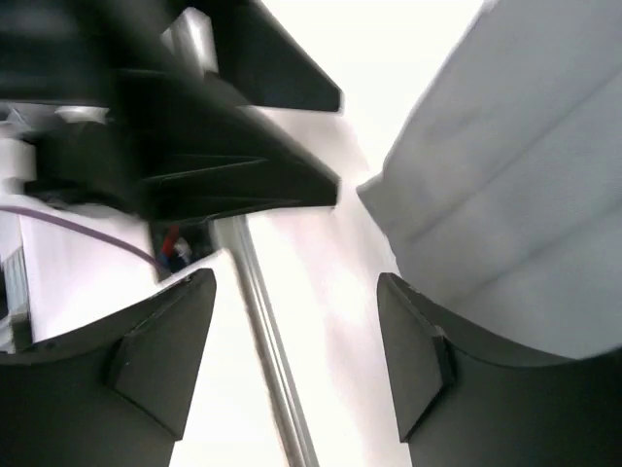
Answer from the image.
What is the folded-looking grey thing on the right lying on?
It is lying on a white surface.
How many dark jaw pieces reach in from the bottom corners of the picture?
There are two, one from each bottom corner.
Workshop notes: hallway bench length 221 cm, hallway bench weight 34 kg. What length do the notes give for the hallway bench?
221 cm
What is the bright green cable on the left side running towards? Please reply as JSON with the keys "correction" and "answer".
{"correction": "The cable on the left is not bright green; it is a dull purple.", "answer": "It runs towards a dark gap near the metal strip."}
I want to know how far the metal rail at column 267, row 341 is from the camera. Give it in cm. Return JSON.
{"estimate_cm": 37.5}
